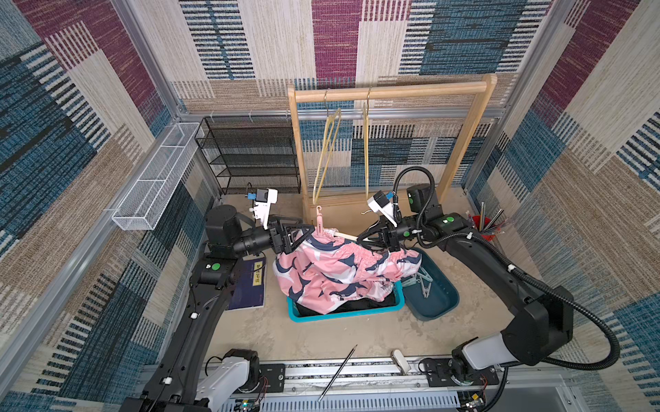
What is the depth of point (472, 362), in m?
0.634
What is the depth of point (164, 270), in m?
0.869
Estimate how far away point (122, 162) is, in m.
0.708
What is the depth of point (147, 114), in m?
0.810
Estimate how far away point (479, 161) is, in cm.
112.8
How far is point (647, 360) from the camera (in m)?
0.561
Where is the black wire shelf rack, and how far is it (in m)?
(247, 155), 1.116 m
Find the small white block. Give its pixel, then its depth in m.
(398, 360), 0.753 m
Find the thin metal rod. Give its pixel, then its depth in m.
(350, 355), 0.789 m
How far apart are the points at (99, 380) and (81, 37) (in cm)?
80.6
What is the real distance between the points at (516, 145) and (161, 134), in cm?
122.5
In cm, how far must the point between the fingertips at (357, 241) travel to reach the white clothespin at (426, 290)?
37.8
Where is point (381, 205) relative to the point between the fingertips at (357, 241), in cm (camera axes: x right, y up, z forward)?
5.4, 9.5, -5.6
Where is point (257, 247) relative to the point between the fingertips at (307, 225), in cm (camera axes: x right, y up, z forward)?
-10.3, -4.7, -6.6
